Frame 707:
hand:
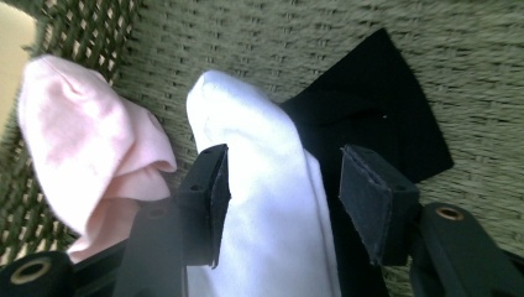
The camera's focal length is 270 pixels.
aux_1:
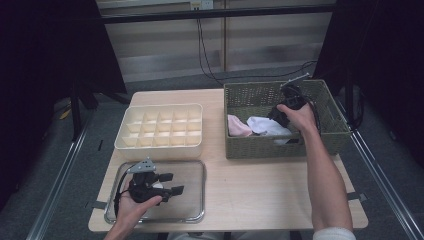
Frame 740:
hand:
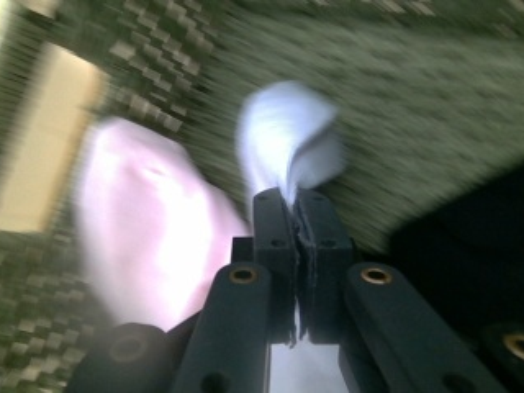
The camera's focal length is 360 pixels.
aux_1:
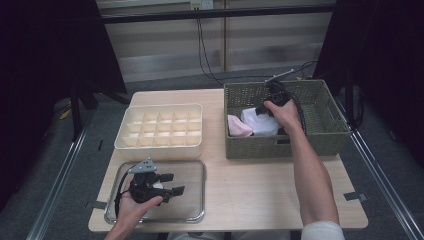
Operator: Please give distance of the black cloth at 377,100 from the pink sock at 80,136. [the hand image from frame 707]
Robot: Just about 17.5 cm.
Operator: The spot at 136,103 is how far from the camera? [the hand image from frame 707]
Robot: Roughly 21.6 cm.
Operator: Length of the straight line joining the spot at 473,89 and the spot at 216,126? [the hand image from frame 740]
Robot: I'd say 13.5 cm.
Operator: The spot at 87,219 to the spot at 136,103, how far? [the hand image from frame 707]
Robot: That's roughly 10.4 cm.
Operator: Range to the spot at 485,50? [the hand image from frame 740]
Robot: I'd say 16.5 cm.
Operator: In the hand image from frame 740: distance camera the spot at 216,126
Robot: Its depth is about 21.4 cm.
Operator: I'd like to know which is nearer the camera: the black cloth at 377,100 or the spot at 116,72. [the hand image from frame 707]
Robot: Should be the black cloth at 377,100.
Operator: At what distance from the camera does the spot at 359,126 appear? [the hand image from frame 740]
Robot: Its depth is about 18.3 cm.
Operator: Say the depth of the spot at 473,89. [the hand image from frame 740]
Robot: Its depth is about 16.5 cm.
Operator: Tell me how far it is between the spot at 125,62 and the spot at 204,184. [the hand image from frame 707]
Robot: I get 19.6 cm.
